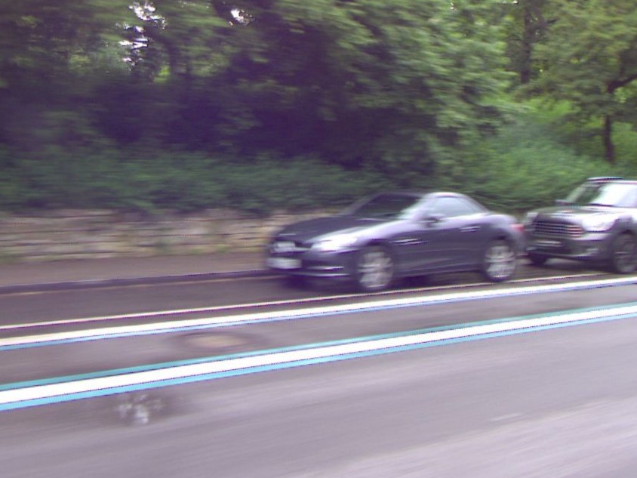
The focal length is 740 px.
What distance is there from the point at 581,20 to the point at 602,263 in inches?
440

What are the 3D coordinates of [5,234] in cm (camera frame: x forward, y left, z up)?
(1081, 477, 3)

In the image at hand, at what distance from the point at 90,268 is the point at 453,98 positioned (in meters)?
8.88

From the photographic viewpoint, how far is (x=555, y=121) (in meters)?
25.2

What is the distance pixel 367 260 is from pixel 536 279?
263 centimetres

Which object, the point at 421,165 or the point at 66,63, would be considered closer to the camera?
the point at 66,63

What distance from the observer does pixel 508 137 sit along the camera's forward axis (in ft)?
71.8

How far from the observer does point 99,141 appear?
12.9 m

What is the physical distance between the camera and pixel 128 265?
33.7 feet

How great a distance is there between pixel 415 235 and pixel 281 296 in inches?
79.3

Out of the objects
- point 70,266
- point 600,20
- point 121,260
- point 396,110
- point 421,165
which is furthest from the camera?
point 600,20

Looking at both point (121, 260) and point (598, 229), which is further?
point (598, 229)

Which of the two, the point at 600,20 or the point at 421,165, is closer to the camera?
the point at 421,165

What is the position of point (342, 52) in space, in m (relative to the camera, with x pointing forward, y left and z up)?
(13.76, -0.42, 3.30)

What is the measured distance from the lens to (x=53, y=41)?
11.9 metres

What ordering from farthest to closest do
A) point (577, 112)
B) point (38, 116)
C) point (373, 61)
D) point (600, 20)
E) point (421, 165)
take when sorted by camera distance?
point (577, 112) > point (600, 20) > point (421, 165) > point (373, 61) > point (38, 116)

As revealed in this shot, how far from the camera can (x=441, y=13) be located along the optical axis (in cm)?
1696

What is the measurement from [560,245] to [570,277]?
192cm

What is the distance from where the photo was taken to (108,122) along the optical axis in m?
14.7

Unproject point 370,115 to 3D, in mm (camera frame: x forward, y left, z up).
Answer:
(17034, -1147, 2672)

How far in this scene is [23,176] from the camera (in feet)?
36.6

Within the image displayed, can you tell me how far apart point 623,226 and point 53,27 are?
996 cm

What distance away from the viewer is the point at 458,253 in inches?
438
